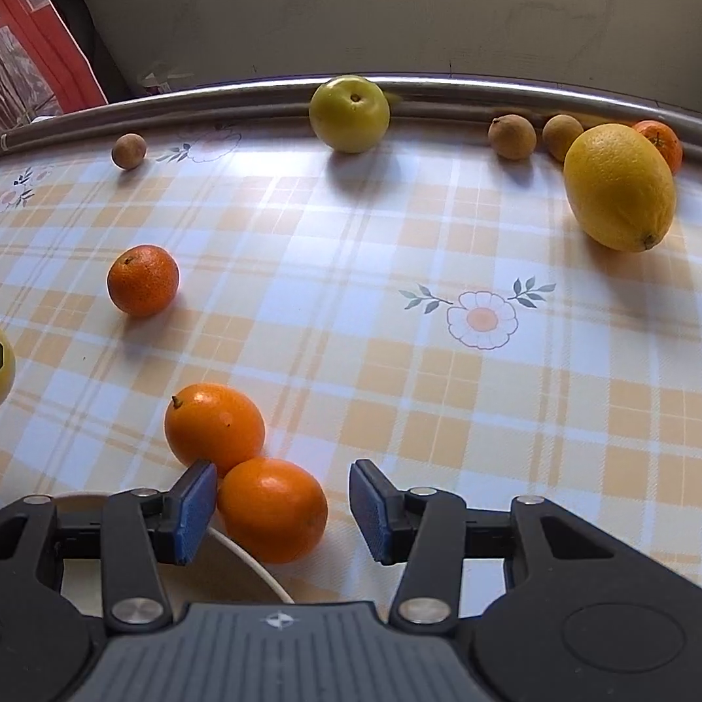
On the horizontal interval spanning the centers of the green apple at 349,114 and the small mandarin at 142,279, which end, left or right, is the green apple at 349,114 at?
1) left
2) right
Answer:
2
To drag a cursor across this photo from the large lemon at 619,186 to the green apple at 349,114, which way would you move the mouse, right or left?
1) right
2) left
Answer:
2
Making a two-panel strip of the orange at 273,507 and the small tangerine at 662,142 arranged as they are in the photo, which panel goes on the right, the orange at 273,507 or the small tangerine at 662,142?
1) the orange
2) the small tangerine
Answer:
2
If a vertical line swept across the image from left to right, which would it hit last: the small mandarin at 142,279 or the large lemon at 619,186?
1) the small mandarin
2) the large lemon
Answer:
2
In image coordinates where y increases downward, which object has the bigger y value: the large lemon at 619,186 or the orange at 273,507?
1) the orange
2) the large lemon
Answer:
1
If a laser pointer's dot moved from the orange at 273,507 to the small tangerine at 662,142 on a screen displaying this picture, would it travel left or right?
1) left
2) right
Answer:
2
